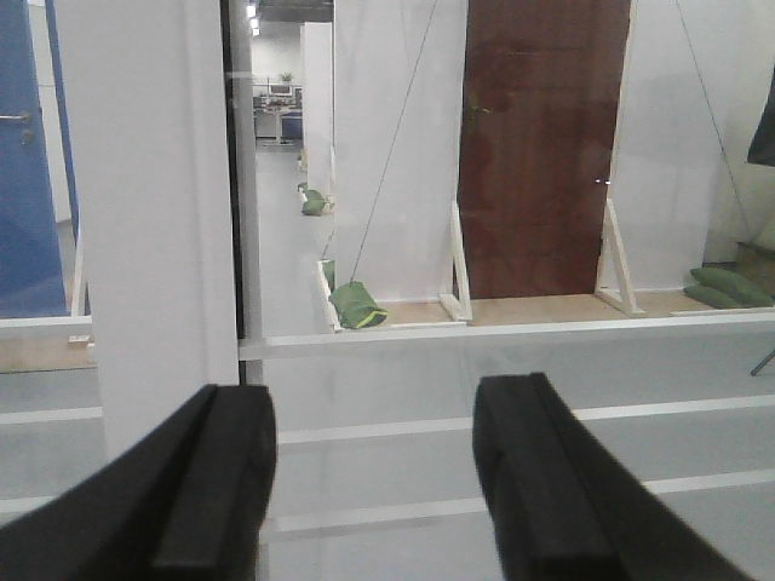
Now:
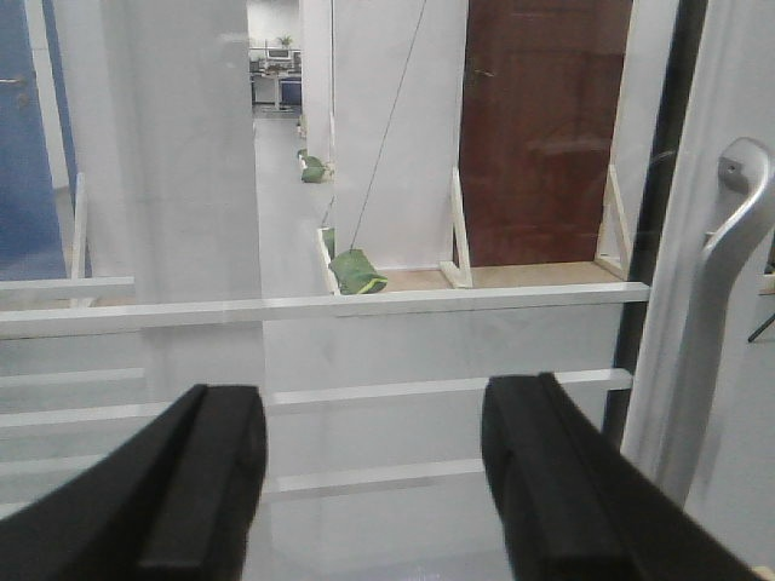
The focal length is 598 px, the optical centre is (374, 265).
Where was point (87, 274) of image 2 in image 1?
[87, 311]
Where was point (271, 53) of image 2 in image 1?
[273, 89]
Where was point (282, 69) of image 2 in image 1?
[284, 105]
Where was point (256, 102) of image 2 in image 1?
[257, 136]
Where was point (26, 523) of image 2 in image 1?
on the gripper
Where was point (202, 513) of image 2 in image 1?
on the gripper
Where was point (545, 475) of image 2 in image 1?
on the gripper
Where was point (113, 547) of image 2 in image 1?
on the gripper
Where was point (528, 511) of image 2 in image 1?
on the gripper
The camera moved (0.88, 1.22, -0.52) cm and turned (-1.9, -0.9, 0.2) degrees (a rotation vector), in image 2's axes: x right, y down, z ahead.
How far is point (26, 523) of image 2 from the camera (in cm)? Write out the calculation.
Same point in image 1: it moves with the camera, so can't triangulate
Estimated depth ~ 7.3 cm
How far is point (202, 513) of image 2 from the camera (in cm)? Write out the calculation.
Same point in image 1: it moves with the camera, so can't triangulate
Estimated depth ~ 8.1 cm
